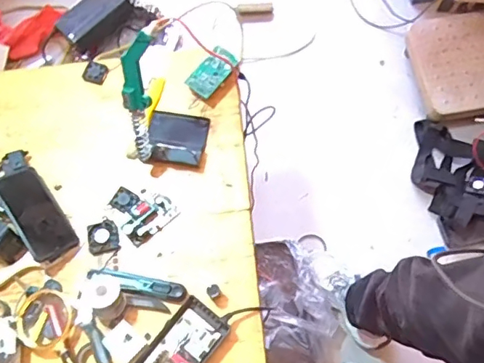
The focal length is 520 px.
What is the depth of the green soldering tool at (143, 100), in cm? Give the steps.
Edge pixels: (159, 18), (140, 160)
Real size parallel to the image plane ~ 22.3 cm
Size in pixels = sqrt((159 - 140)**2 + (160 - 18)**2) = 143 px
Depth = focal length * real size / size in pixels = 520 * 22.3 / 143 = 81.1 cm
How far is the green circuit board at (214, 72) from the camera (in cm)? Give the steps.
Edge pixels: (230, 52), (194, 93)
Real size parallel to the image plane ~ 10.0 cm
Size in pixels = sqrt((230 - 194)**2 + (93 - 52)**2) = 55 px
Depth = focal length * real size / size in pixels = 520 * 10.0 / 55 = 94.5 cm
